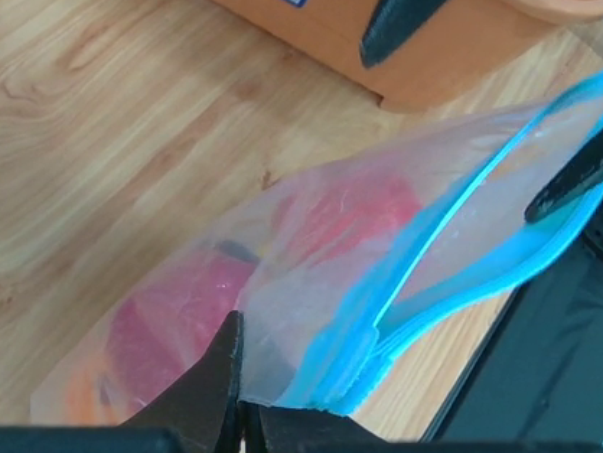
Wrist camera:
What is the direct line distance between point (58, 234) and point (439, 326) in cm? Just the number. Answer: 27.9
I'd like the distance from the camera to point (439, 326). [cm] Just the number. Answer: 43.0
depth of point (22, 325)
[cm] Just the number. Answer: 31.9
